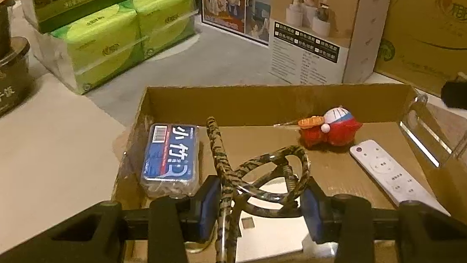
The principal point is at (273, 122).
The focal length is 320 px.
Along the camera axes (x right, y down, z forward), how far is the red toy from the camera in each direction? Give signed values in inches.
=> (3.3, 1.0, 13.8)
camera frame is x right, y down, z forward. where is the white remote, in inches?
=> (5.9, 3.4, 12.2)
